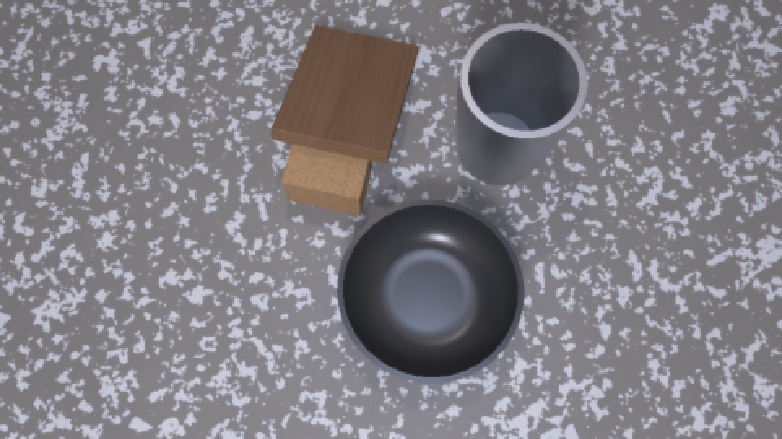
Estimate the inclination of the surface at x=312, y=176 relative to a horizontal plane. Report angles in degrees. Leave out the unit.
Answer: 0
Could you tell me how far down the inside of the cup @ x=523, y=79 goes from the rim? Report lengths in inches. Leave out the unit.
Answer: 3.3
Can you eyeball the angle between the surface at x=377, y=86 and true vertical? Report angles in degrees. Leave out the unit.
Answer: 67
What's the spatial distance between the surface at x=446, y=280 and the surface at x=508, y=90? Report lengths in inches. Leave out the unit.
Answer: 4.3
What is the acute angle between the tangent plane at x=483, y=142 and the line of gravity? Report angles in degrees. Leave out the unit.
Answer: 2
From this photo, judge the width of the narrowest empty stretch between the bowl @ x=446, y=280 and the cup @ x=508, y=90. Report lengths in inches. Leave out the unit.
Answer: 0.8
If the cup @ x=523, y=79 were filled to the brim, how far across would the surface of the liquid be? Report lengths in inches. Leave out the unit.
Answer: 2.0
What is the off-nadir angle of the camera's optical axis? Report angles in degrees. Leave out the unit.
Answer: 16
